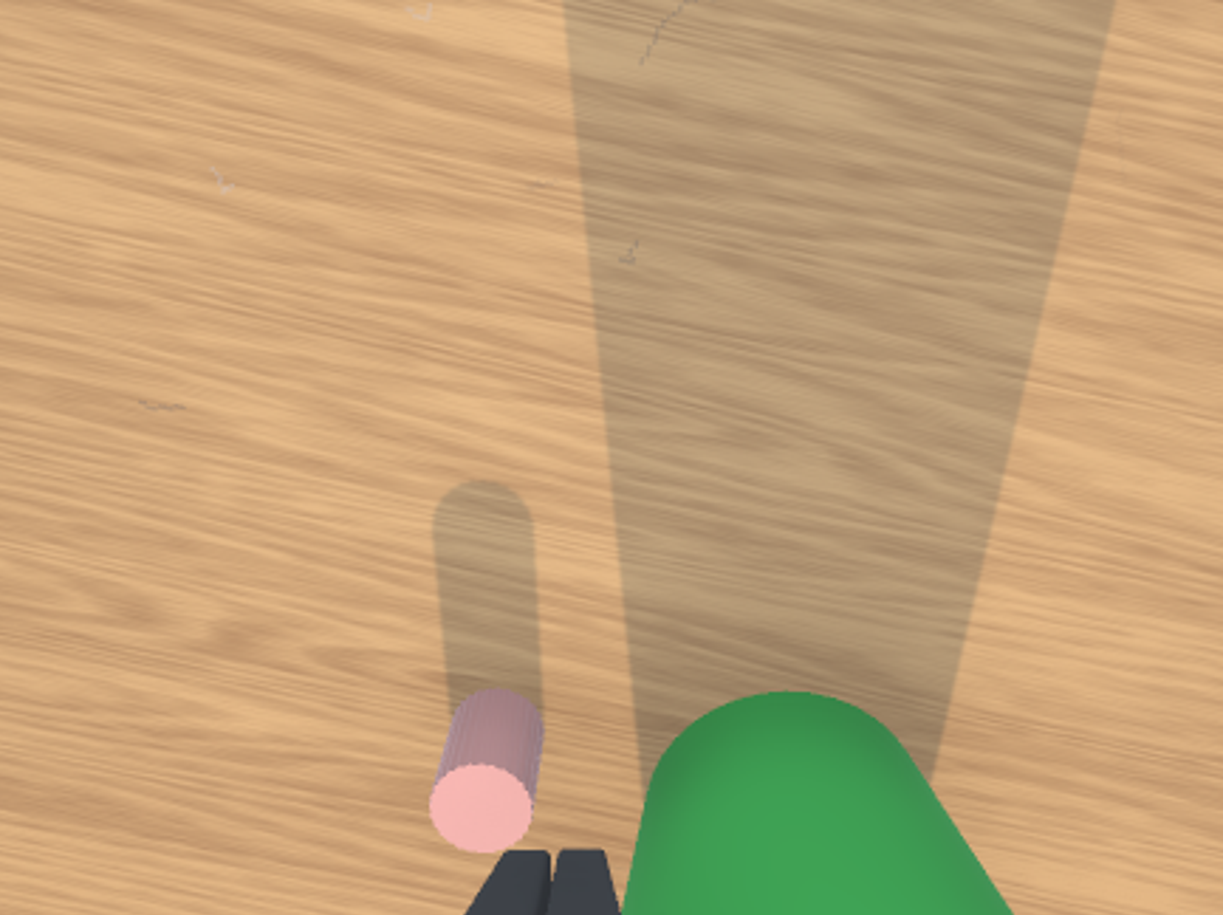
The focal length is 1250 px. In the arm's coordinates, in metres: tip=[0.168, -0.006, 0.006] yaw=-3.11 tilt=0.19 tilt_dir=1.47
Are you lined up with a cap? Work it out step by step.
Cap: pixel (490, 772)
Going straight down, the gripper lands at: (581, 616)
Offset right in the image ≈ -0.016 m
Offset up in the image ≈ -0.017 m
Image right, in the arm's axes = (cos(yaw), sin(yaw)) = (cos(-3.11), sin(-3.11)) = (-1.000, -0.032)
Image up, in the arm's axes = (-sin(yaw), cos(yaw)) = (0.032, -1.000)
Move = offset right × image right + offset up × image up = -0.016 × (-1.000, -0.032) + (-0.017) × (0.032, -1.000) = (0.015, 0.018) m
New position = tip + move = (0.168, -0.006) + (0.015, 0.018) = (0.183, 0.012) m
Distance to move = √(0.015² + 0.018²) = 0.023 m
Lined up (within 0.02 m)? 0.023 ≥ 0.02, so no
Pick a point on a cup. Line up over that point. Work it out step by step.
Cup: pixel (814, 879)
Going straight down, the gripper lands at: (581, 616)
Offset right in the image ≈ 0.036 m
Offset up in the image ≈ -0.008 m
Image right, in the arm's axes = (cos(yaw), sin(yaw)) = (cos(-3.11), sin(-3.11)) = (-1.000, -0.032)
Image up, in the arm's axes = (-sin(yaw), cos(yaw)) = (0.032, -1.000)
Move = offset right × image right + offset up × image up = 0.036 × (-1.000, -0.032) + (-0.008) × (0.032, -1.000) = (-0.036, 0.007) m
New position = tip + move = (0.168, -0.006) + (-0.036, 0.007) = (0.132, 0.001) m
Distance to move = √((-0.036)² + 0.007²) = 0.037 m
Lined up already (within 0.02 m)? 0.037 ≥ 0.02, so no
